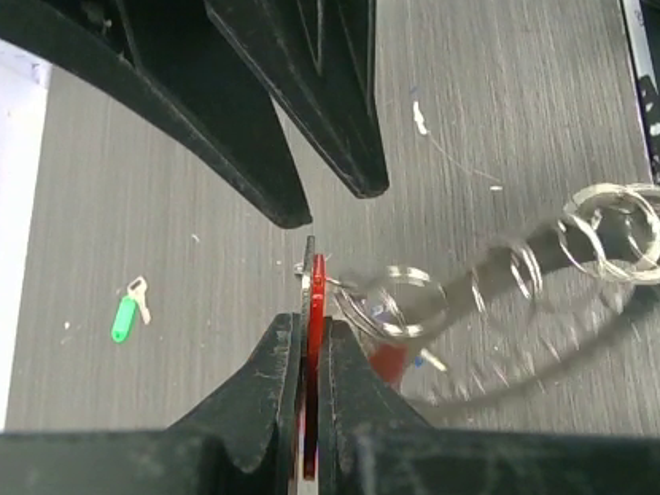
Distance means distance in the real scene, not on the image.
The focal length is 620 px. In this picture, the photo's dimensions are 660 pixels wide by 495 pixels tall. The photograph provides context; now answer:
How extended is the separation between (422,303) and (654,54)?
0.715ft

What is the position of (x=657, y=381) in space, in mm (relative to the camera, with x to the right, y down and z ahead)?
(185, 76, 353)

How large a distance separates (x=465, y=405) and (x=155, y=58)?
32.2cm

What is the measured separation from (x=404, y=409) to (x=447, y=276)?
14.23 inches

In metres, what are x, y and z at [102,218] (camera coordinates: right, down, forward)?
(-0.259, -0.032, 0.702)

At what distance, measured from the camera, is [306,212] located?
0.198 meters

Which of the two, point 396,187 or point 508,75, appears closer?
point 508,75

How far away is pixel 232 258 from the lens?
56.8 cm

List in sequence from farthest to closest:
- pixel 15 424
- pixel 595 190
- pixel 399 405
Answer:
pixel 15 424
pixel 595 190
pixel 399 405

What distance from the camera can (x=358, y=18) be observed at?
7.21 inches

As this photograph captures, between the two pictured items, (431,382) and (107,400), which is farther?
(107,400)

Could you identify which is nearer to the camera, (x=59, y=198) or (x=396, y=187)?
(x=396, y=187)

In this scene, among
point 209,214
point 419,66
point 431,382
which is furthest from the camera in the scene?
point 209,214

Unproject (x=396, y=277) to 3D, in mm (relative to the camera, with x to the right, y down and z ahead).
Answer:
(49, 22, 460)

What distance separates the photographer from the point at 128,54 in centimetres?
16.1

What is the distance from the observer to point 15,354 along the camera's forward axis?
2.421 feet

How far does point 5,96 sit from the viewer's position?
83.0 centimetres

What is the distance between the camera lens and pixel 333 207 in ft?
1.697

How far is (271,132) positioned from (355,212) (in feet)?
1.023

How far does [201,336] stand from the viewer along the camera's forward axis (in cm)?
56.7

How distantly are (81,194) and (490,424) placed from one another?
0.554 meters

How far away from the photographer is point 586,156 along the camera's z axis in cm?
40.9

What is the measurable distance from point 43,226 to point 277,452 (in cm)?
78.6
